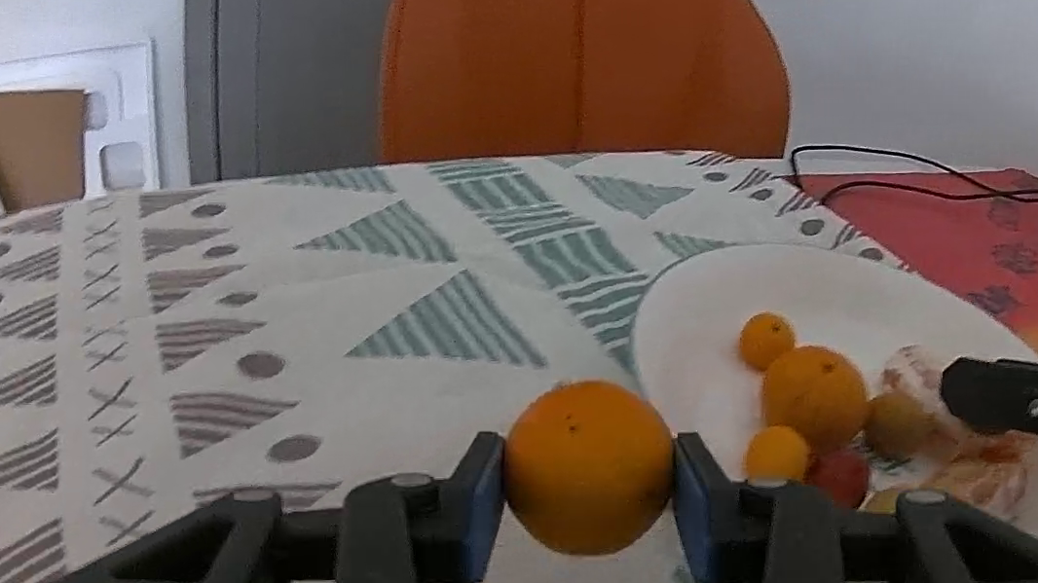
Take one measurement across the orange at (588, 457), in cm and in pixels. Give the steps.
Actual span ≈ 3.5 cm
Edges: (588, 382), (588, 555)
Span in pixels = 555 − 382 = 173 px
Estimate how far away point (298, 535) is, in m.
0.089
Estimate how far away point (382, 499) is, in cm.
9.4
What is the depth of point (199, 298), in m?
0.283
